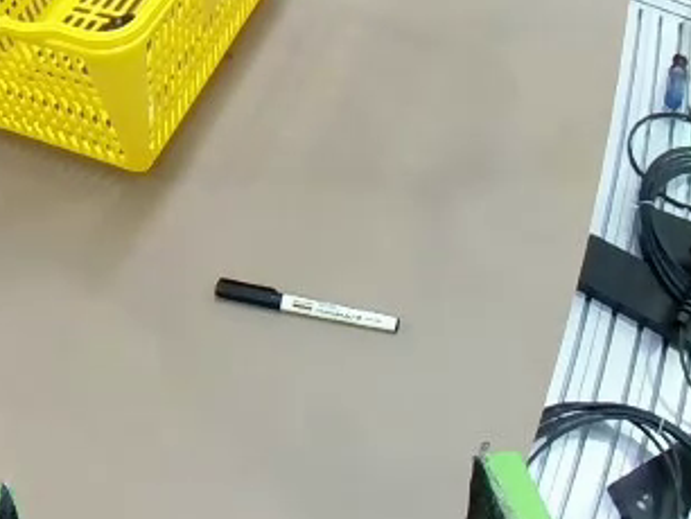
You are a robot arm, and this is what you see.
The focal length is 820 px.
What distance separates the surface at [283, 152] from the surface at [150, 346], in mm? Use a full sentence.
A straight line from the surface at [283, 152] to the surface at [150, 346] would be 205 millimetres long.
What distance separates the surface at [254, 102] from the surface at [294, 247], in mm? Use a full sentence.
A straight line from the surface at [254, 102] to the surface at [294, 247] would be 154 millimetres long.
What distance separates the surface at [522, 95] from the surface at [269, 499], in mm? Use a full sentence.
A straight line from the surface at [522, 95] to the surface at [269, 499] would be 425 millimetres long.
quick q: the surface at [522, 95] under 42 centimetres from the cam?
no
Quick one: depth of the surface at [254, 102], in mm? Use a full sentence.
The surface at [254, 102] has a depth from the camera of 707 millimetres.
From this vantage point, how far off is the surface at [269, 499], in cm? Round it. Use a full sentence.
Looking through the camera, the surface at [269, 499] is about 53 centimetres away.
